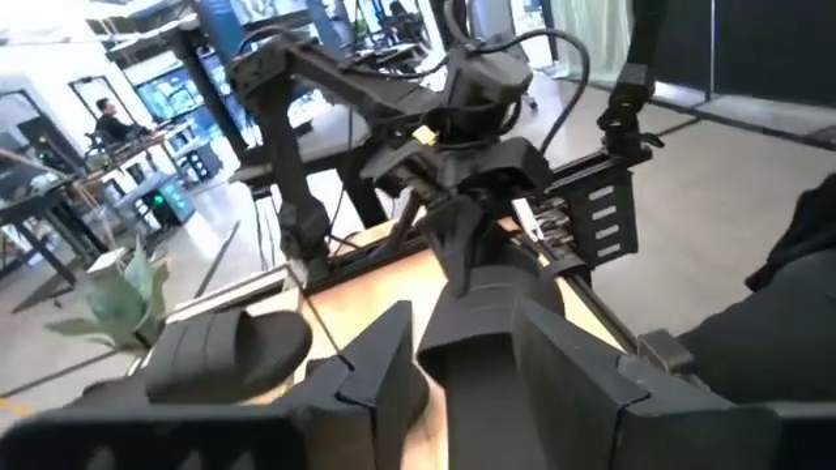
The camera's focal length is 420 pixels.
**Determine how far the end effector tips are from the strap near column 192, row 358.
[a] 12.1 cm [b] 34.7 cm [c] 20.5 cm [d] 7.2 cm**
[b]

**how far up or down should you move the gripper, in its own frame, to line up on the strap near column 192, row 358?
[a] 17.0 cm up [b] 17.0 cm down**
[b]

